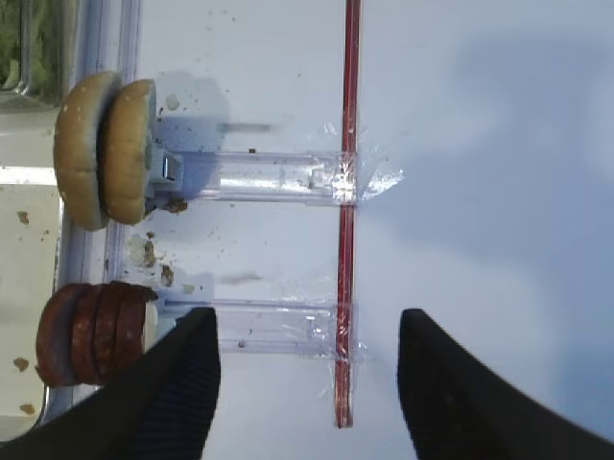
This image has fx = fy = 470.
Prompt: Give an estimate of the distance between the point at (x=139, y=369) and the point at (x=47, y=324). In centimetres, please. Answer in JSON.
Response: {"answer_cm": 21.1}

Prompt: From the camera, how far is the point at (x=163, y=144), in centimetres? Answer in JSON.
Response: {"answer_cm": 34.6}

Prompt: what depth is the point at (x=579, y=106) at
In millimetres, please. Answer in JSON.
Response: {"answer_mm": 336}

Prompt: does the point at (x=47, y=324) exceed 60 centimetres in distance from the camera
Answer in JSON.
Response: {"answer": false}

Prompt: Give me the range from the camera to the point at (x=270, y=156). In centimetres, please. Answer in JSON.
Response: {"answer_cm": 34.2}

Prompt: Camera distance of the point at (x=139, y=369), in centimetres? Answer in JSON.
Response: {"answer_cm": 8.7}

